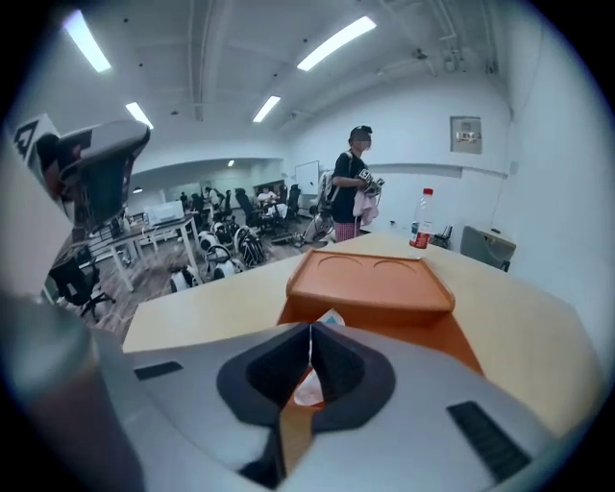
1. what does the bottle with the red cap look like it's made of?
It looks like clear plastic.
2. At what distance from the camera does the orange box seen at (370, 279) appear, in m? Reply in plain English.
The orange box seen at (370, 279) appears at a camera distance of 0.23 m.
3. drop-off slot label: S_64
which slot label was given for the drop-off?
The drop-off slot label is S_64.
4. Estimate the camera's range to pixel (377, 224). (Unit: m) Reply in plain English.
The camera is separated from pixel (377, 224) by 2.91 m.
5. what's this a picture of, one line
A fisheye view past a gripper's jaws of a table with an orange-brown container and a bottle, with a person standing in a workshop-like room behind it.
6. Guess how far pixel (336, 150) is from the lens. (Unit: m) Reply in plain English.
Pixel (336, 150) is at a depth of 3.03 m.
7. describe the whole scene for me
A gripper's dark jaws are in the foreground, over a light wood-look table holding an orange-brown box and a bottle with a red cap. A person in a dark top and cap stands beyond the table holding some pink cloth. Behind them is a white-walled room with desks, black office chairs, wheeled equipment and strip ceiling lights.
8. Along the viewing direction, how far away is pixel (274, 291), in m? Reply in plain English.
The camera depth at pixel (274, 291) is 0.34 m.
